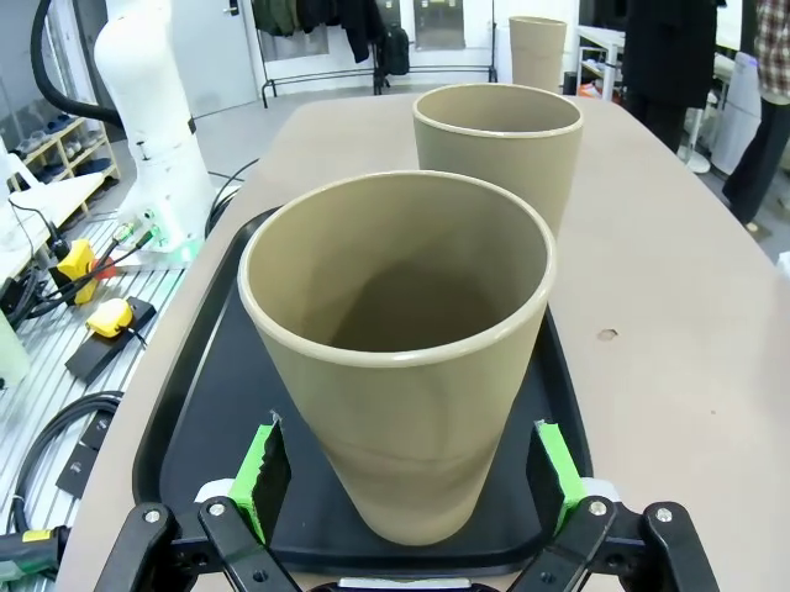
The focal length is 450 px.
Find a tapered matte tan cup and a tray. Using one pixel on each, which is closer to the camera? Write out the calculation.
Tapered matte tan cup: at (393, 289), depth: about 17.9 cm
Tray: at (224, 389), depth: about 28.6 cm
Comparison: 17.9 < 28.6
Answer: tapered matte tan cup
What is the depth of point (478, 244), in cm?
15.3
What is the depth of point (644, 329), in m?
0.302
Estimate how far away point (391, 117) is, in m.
0.655
